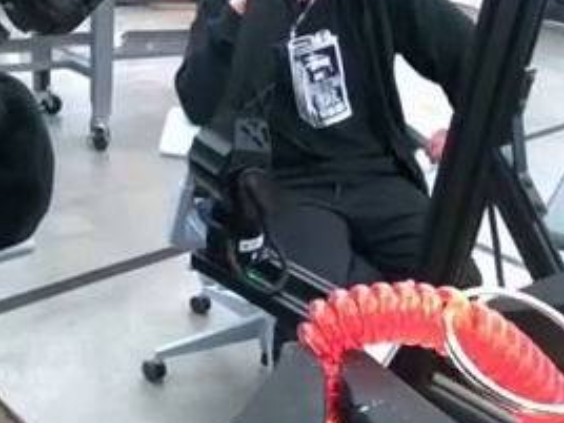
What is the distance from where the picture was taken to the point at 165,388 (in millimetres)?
1810

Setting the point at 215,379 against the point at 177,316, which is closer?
the point at 215,379

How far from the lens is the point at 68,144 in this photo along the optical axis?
3.39 m

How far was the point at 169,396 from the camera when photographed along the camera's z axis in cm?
177.7

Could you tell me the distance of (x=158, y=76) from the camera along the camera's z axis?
15.935ft

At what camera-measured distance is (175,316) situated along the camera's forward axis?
2.13 metres

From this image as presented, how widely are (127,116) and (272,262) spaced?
3339 mm

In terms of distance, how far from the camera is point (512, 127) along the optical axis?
1.652 ft

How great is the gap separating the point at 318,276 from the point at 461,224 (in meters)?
0.22

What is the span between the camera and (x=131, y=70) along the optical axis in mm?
4875

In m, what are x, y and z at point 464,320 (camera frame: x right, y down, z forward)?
(0.028, 0.017, 0.106)

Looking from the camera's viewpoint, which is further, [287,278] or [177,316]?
[177,316]

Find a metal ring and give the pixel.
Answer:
(535, 356)

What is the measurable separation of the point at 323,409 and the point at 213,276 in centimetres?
66.6

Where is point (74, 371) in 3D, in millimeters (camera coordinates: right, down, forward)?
(-564, 435, 1814)

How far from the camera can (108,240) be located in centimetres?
251.7

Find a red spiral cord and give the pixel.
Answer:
(415, 325)

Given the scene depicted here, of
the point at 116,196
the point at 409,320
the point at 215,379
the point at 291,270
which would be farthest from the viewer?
the point at 116,196

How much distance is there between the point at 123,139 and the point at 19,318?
1.71 m
